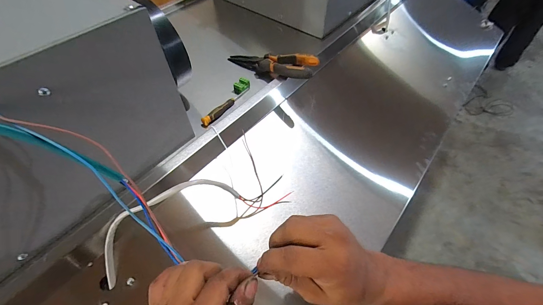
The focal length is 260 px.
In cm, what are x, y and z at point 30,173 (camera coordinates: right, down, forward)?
(-26.0, 2.2, 27.6)

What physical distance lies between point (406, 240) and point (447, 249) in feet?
0.83

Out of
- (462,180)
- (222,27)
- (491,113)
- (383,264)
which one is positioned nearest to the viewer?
(383,264)

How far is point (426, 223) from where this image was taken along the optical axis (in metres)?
1.44

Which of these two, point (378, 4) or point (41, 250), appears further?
point (378, 4)

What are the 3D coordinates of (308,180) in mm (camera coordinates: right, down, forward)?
(72, 54, 498)

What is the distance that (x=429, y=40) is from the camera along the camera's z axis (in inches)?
45.52

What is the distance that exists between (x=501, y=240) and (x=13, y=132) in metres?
1.93

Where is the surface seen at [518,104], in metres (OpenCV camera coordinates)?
(2.028, -0.396, 2.103)

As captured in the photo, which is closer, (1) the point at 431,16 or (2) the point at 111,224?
(2) the point at 111,224

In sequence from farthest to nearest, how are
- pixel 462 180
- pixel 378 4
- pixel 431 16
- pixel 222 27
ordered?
pixel 462 180, pixel 431 16, pixel 222 27, pixel 378 4

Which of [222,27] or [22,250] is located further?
[222,27]

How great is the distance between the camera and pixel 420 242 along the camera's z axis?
1.42 metres

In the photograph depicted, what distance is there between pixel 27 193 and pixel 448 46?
1378 millimetres

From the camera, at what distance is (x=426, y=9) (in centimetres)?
112.8

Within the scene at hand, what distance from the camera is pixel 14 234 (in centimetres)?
29.5

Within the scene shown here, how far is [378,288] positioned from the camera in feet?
0.83

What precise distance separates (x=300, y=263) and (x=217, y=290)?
0.239 ft

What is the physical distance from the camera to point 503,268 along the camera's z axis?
52.34 inches

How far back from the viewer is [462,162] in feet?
5.45

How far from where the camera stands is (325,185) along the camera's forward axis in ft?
1.66

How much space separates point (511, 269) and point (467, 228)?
26.5 cm

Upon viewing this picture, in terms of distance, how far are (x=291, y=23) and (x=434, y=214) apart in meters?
1.35
